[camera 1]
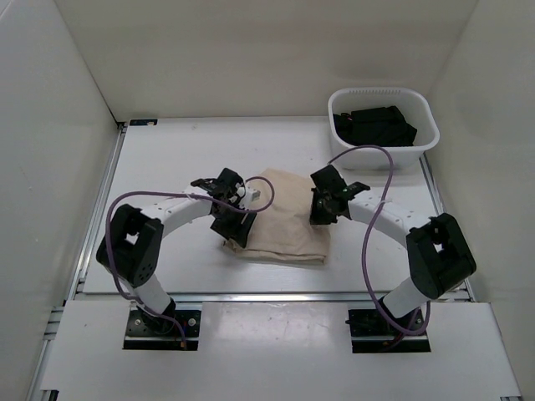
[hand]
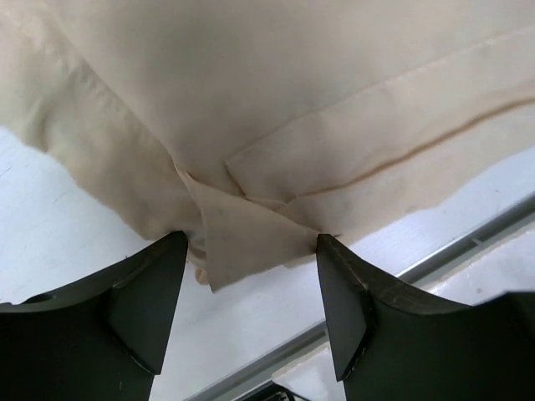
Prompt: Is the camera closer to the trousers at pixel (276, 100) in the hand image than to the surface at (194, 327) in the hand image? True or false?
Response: True.

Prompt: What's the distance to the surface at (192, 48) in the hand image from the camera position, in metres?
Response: 0.117 m.

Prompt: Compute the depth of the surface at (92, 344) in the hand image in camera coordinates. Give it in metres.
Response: 0.072 m.

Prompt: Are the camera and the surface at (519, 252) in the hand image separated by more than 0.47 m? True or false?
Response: False.

